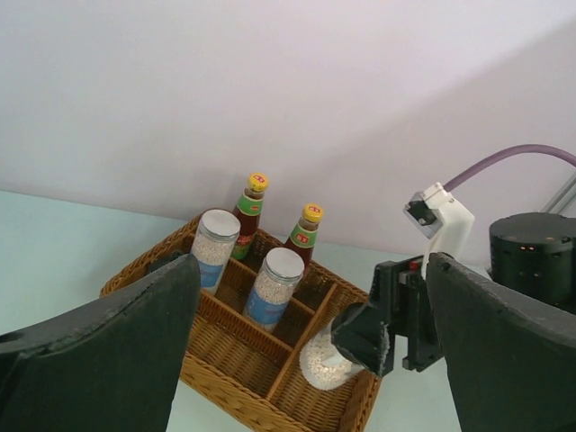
* **real distance pixel (222,69) to the tray at (231,396):** 47 centimeters.
* **pixel (321,66) distance from pixel (196,85):** 20 centimeters.
* **line length pixel (189,346) to pixel (34,201):** 39 centimeters.
* **camera-to-pixel (321,66) distance:** 63 centimeters.
* **the tray at (231,396) camera depth:** 49 centimeters.
* **pixel (452,299) z distance from camera:** 12 centimeters.
* **closest to lens, pixel (290,206) or pixel (189,346):** Pixel (189,346).
